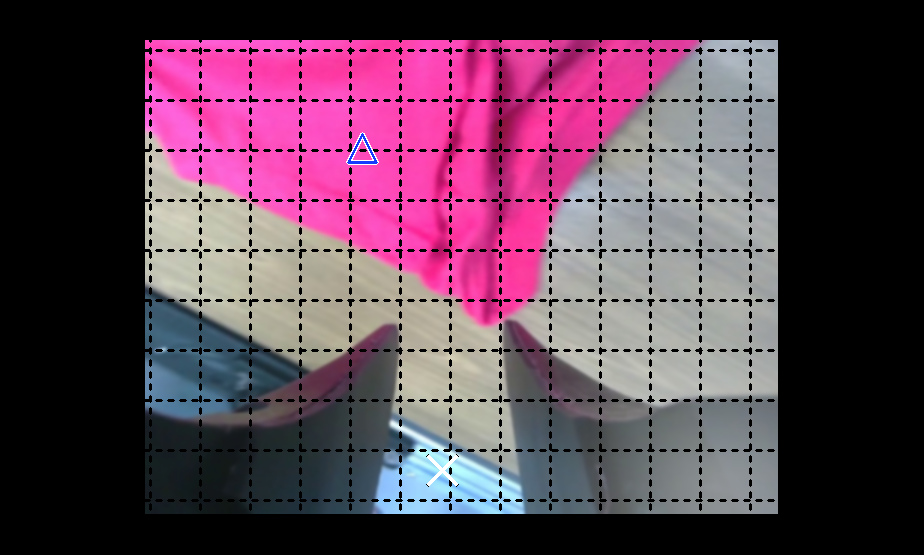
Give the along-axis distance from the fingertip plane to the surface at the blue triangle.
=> 9.7 centimetres
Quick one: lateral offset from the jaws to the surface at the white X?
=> Left by 1.7 centimetres
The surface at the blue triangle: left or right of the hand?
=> Left
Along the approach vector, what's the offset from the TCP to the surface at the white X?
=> 2.9 centimetres
